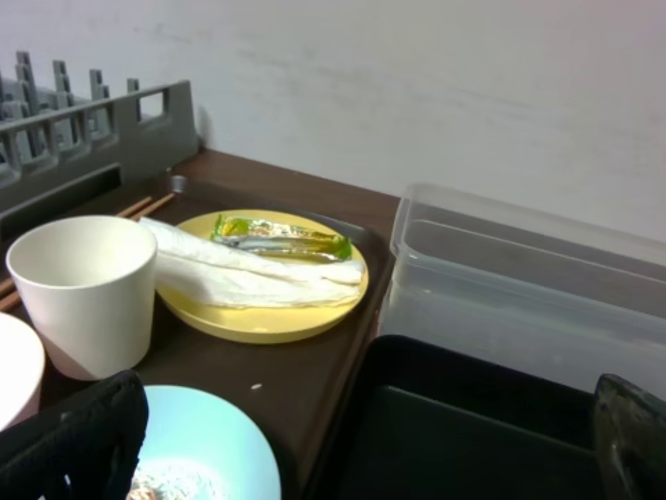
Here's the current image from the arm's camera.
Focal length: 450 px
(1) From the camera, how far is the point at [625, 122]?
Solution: From the viewpoint of this photo, the point at [625, 122] is 49.4 centimeters away.
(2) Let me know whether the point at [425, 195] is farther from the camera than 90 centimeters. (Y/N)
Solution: N
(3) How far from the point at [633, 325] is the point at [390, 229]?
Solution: From the point at [390, 229] to the point at [633, 325] it is 29.5 centimeters.
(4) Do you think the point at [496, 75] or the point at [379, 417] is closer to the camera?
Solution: Looking at the point at [496, 75] and the point at [379, 417], what sits nearer the lens is the point at [379, 417].
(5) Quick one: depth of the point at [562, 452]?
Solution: The range from the camera to the point at [562, 452] is 29.0 centimeters.
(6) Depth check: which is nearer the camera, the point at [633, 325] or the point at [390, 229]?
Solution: Weighing the point at [633, 325] against the point at [390, 229] for camera distance, the nearer is the point at [633, 325].
